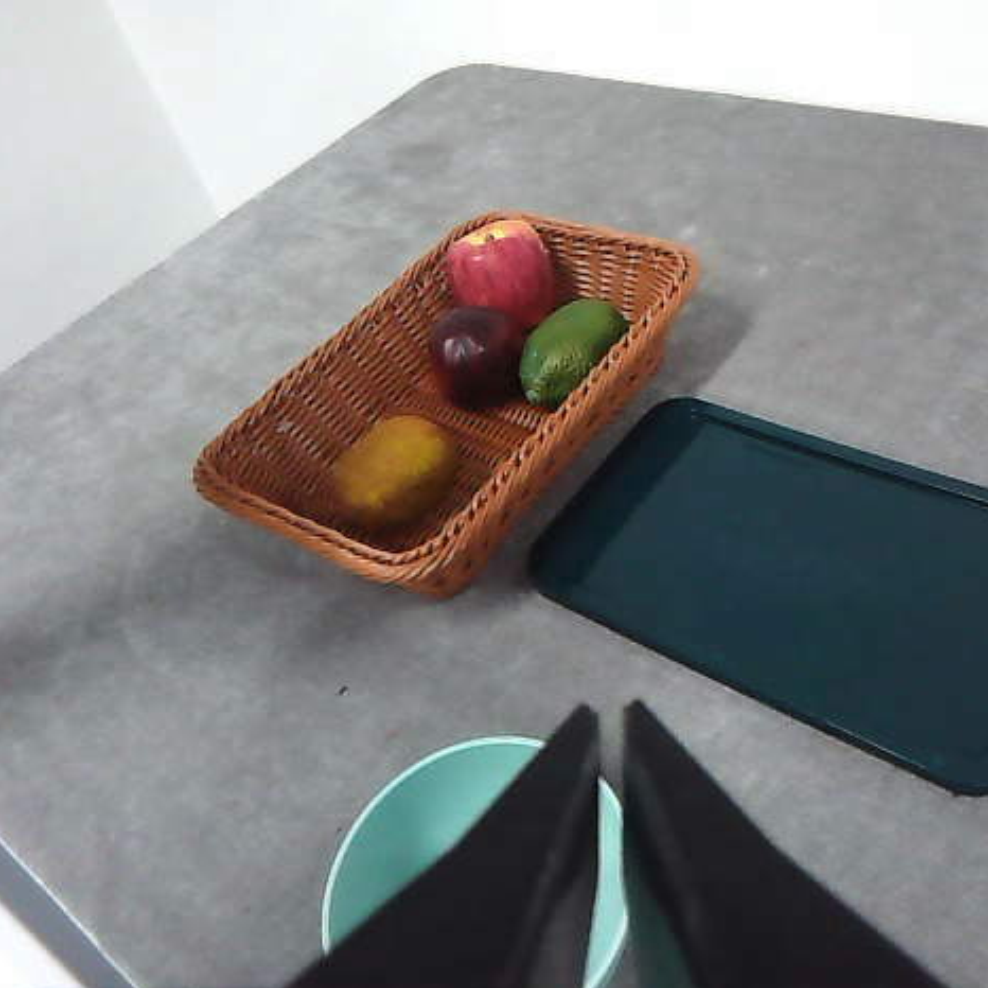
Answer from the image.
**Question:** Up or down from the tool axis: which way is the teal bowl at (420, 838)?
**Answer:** In the end effector's frame, the vertical direction toward the teal bowl at (420, 838) is down.

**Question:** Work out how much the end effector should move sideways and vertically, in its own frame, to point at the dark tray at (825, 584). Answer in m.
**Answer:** Aligning the claw with the dark tray at (825, 584) in gripper coordinates takes 0.110 m to the right and 0.138 m down.

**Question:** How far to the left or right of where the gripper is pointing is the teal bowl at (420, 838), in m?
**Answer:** From here, 0.078 m to the left.

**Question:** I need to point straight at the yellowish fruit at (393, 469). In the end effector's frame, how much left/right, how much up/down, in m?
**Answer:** The sideways and vertical offset from the gripper's axis to the yellowish fruit at (393, 469) is 0.118 m to the left and 0.100 m down.

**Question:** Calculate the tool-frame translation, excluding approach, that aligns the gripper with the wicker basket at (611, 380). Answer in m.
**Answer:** The gripper should go 0.003 m to the right and 0.055 m down.

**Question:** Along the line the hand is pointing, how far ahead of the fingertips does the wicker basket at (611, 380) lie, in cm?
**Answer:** Approx. 41.7 cm.

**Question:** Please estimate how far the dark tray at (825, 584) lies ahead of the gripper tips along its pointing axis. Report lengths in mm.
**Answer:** About 329 mm, forward only.

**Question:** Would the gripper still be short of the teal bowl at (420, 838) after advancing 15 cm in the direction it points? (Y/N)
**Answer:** Y

